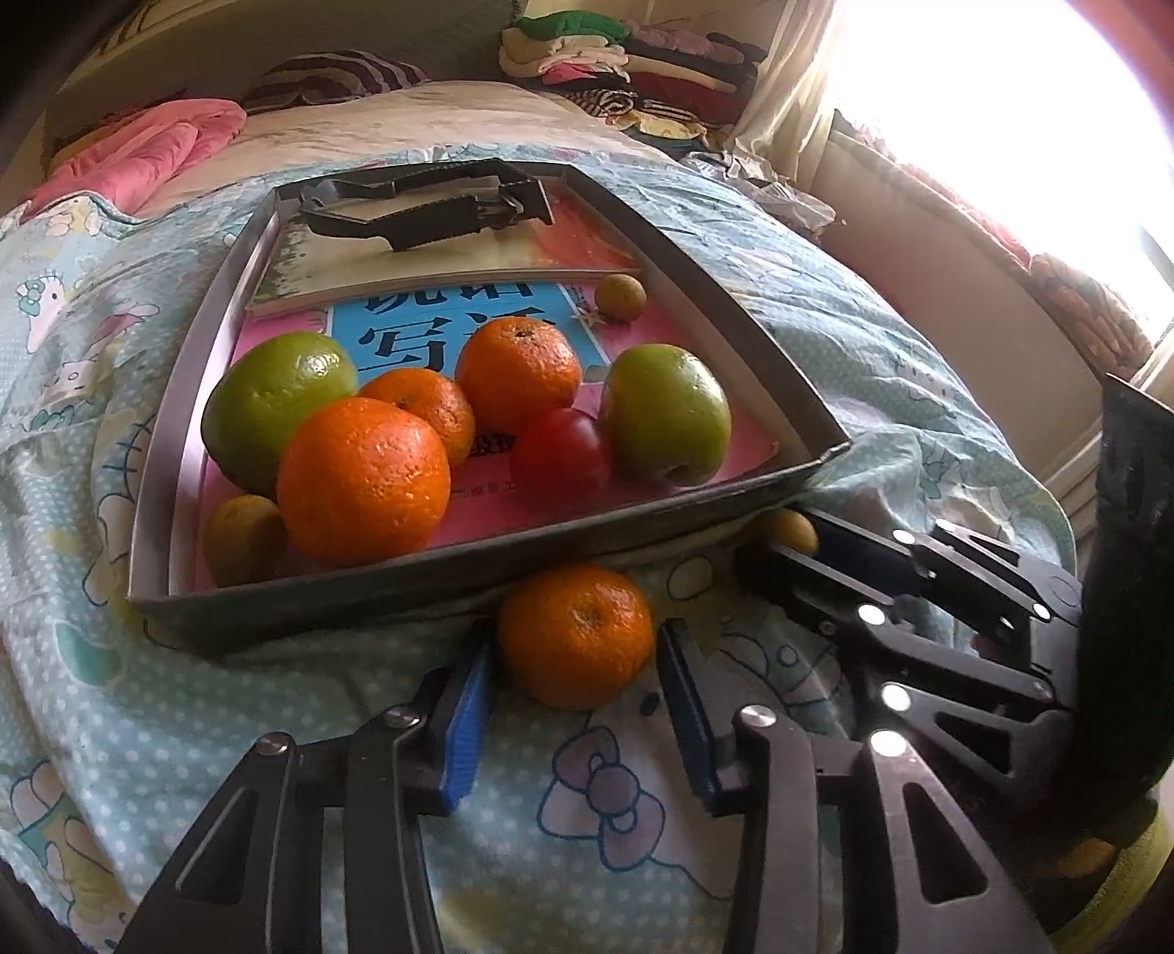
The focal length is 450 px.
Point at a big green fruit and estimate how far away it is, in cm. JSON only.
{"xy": [662, 409], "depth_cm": 12.5}
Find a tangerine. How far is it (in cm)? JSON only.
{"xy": [365, 485], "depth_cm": 8.0}
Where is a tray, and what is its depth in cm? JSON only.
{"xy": [279, 607], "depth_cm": 8.5}
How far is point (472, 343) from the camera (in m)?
0.129
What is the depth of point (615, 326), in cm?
19.9
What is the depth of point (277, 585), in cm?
7.7
